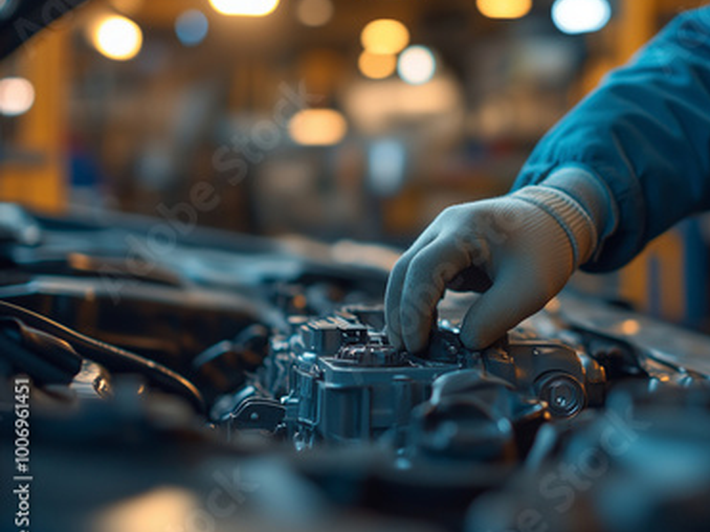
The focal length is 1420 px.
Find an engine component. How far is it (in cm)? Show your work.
Location: (397, 381)
Edges: (221, 408), (599, 374)
Apparent size = sqrt((599 - 221)**2 + (408 - 374)**2) = 380 px
True size ~ 29.0 cm
Distance = focal length * true size / apparent size = 1420 * 29.0 / 380 = 108.4 cm
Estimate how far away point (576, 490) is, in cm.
80.7
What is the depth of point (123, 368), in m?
1.16
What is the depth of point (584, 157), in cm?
130.1
